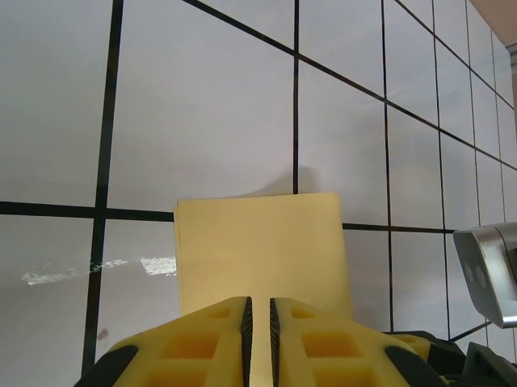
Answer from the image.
> How far must I translate sideways so my jaws align with the yellow paper sheet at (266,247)? Measure in m.
right 0.003
> How far in front of the tool tip does the yellow paper sheet sit along the gripper's pointing direction, ignoring sideways offset? Measure in m. Number only.
0.063
